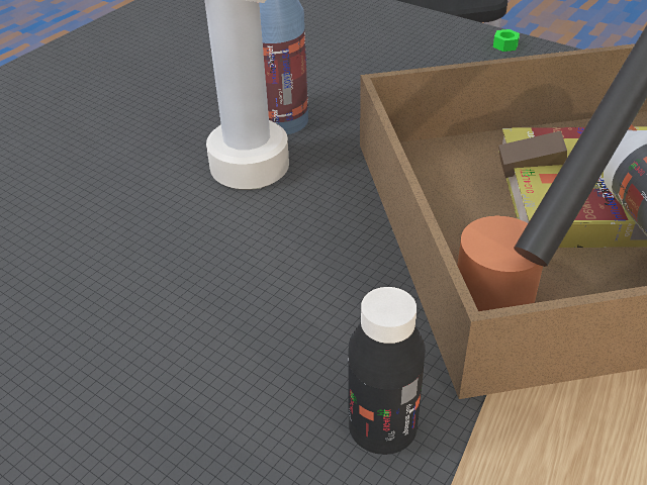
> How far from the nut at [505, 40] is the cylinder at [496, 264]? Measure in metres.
0.414 m
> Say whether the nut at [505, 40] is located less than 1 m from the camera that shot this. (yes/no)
yes
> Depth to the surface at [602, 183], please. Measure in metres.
0.617 m
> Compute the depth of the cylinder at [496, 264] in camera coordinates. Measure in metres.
0.515 m
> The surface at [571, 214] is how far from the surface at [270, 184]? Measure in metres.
0.275 m
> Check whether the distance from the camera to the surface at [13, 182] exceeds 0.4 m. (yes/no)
yes
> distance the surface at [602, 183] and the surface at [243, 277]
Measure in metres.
0.301 m
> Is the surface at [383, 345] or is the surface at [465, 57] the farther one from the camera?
the surface at [465, 57]
